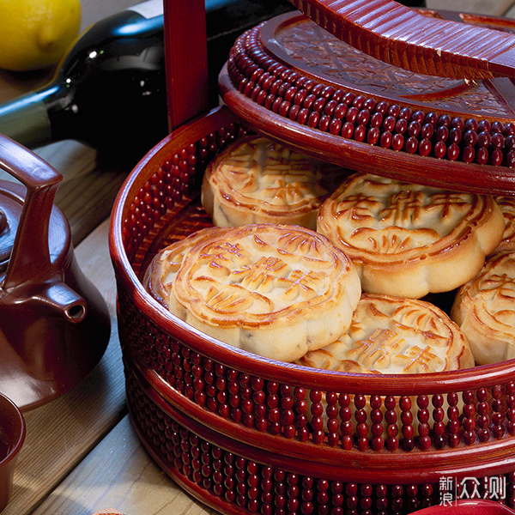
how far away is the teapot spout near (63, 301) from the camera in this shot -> 0.441 meters
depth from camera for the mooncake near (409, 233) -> 0.471 meters
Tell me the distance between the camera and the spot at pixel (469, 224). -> 0.470 meters
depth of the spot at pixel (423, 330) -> 0.447 meters
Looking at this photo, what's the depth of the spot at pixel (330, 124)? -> 0.460 meters
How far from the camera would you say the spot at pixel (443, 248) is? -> 0.463 meters
